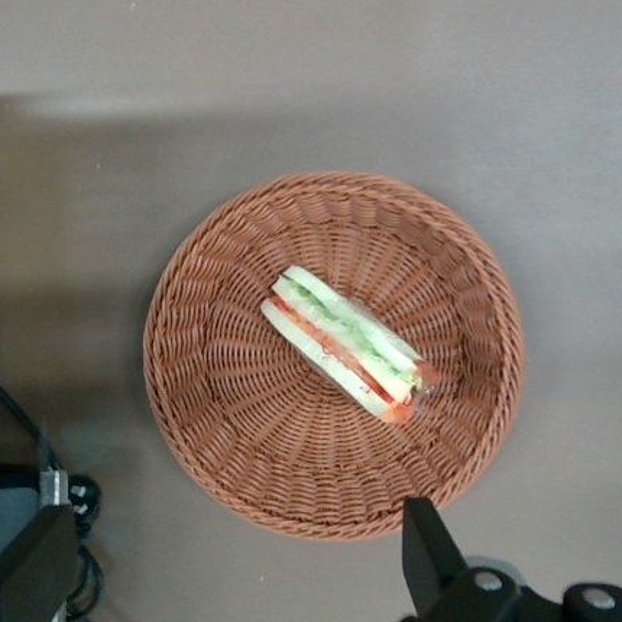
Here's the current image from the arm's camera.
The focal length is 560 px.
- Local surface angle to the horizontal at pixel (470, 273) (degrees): 64
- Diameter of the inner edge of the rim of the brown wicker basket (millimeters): 277
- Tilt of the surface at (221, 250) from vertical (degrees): 32
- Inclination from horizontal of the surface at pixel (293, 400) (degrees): 4
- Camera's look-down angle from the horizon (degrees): 81
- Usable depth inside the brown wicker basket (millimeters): 44
